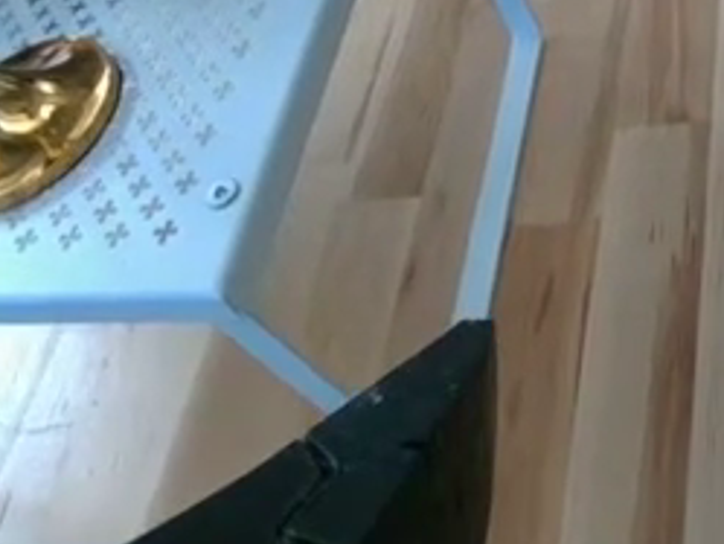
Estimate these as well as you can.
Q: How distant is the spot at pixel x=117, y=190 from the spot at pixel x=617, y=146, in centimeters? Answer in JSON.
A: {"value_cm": 21.7}
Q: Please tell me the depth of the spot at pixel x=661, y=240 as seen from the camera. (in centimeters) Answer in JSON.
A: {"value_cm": 36.7}
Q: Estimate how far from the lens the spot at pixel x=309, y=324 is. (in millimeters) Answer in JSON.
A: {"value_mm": 431}
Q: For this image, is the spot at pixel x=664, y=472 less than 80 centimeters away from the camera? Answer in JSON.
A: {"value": true}
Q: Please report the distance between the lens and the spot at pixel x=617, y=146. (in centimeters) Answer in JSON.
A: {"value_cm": 40.0}
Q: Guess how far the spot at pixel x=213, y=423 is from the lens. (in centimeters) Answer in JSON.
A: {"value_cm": 43.0}
